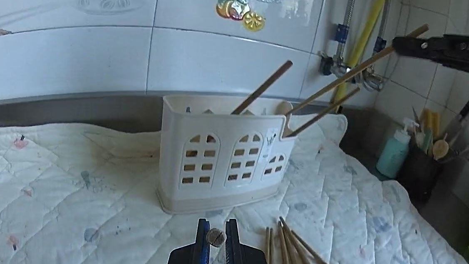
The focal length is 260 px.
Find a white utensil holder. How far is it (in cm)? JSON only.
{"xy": [219, 158], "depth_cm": 31.3}
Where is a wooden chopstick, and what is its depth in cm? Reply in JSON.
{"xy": [286, 66], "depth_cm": 25.7}
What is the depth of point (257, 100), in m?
0.37
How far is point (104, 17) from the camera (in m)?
0.31
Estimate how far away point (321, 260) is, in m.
0.29
